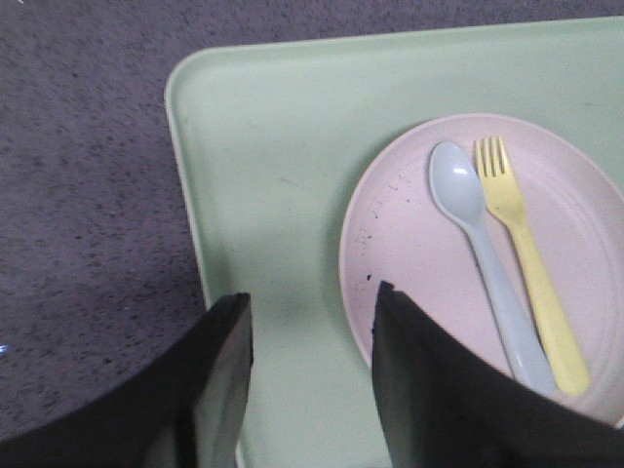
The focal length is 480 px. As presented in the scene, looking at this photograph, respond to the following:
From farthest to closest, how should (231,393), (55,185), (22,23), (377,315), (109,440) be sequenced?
(22,23) → (55,185) → (377,315) → (231,393) → (109,440)

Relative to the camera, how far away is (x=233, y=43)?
312 mm

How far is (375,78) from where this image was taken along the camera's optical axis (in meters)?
0.323

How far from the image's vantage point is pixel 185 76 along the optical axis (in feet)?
0.947

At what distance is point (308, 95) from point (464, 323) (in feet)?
0.560

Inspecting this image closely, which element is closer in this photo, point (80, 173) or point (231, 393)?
point (231, 393)

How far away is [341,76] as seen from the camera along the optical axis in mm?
318

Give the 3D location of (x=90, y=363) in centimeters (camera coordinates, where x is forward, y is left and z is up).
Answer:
(24.4, 11.3, -7.6)

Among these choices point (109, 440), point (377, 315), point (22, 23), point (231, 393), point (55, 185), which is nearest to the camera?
point (109, 440)

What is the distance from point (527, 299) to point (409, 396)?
0.776ft

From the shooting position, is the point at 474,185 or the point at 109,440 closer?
the point at 109,440

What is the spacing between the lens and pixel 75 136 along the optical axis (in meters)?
0.274

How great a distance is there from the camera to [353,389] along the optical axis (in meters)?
0.264

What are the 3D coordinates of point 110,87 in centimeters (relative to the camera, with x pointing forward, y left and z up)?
(28.6, 12.0, 7.4)

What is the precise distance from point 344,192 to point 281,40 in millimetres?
112

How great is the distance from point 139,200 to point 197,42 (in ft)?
0.361

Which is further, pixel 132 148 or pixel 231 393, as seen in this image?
pixel 132 148

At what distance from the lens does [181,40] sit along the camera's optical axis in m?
0.305

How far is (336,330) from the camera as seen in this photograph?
0.271 metres

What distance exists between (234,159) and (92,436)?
23.5 centimetres

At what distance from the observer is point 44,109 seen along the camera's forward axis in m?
0.274

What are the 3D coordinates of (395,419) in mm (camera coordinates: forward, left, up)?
(99, -17, -43)
